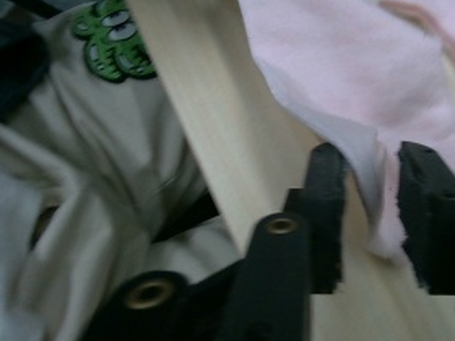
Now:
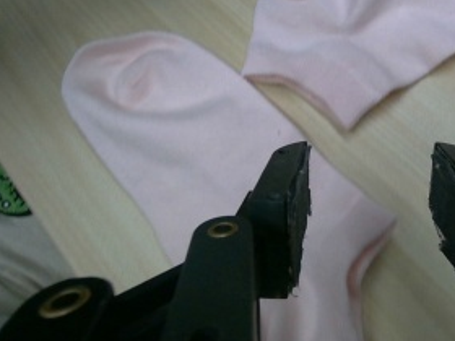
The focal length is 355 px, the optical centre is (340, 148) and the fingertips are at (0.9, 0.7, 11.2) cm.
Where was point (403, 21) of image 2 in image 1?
out of view
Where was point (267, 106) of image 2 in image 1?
[401, 30]
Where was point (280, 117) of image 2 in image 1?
[414, 44]
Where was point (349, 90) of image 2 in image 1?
out of view
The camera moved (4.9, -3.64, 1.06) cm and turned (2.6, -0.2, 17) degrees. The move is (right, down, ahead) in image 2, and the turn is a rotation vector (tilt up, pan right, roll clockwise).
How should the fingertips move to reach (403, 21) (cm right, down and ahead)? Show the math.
In image 1: out of view, so can't triangulate
Estimated depth ≈ 17.9 cm
Right of the camera = (x − centre x) × depth ÷ focal length = (403 − 340) × 17.9 ÷ 355 = 3.2 cm
Down from the camera = (y − centre y) × depth ÷ focal length = (21 − 148) × 17.9 ÷ 355 = -6.4 cm
From the fingertips = (right, down, depth) − fingertips = (3.2, -6.4, 17.9) − (0.9, 0.7, 11.2) = (2.3, -7.1, 6.7) cm
Between the fingers? no
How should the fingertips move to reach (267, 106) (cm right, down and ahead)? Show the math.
In image 1: (401, 30)
Lens distortion: small
Corrected for the turn = (401, 30) rotated by (-2.6, 0.2, -17) degrees = (367, 35)
Parallax in x = 367 − 267 = 100 px
Pixels from centre = 367 − 340 = 27 px
Depth = (focal length × move right − pixels from centre × move ahead) ÷ parallax = (355 × 4.9 − 27 × 1.06) ÷ 100 = (1739.5 − 28.62) ÷ 100 = 1710.88 ÷ 100 = 17.1 cm
Right of the camera = (x − centre x) × depth ÷ focal length = (267 − 340) × 17.1 ÷ 355 = -3.5 cm
Down from the camera = (y − centre y) × depth ÷ focal length = (106 − 148) × 17.1 ÷ 355 = -2.0 cm
From the fingertips = (right, down, depth) − fingertips = (-3.5, -2.0, 17.1) − (0.9, 0.7, 11.2) = (-4.4, -2.7, 5.9) cm
Between the fingers? no
